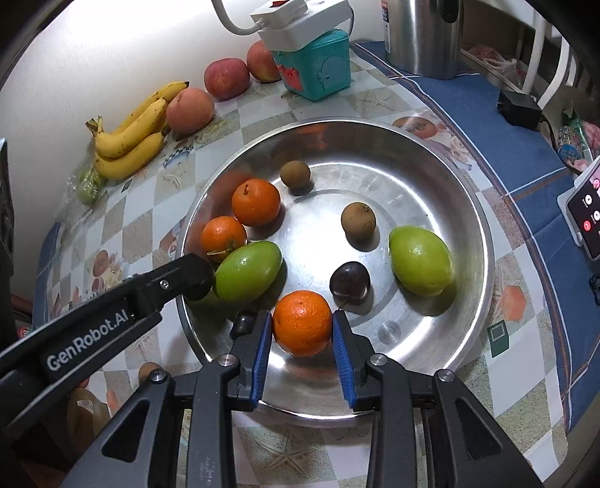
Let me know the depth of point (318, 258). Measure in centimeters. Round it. 18
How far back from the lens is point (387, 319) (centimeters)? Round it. 15
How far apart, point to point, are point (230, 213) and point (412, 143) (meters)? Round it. 0.17
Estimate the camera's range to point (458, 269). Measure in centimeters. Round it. 14
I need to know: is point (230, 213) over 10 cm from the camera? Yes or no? Yes.
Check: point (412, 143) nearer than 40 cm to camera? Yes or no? Yes.
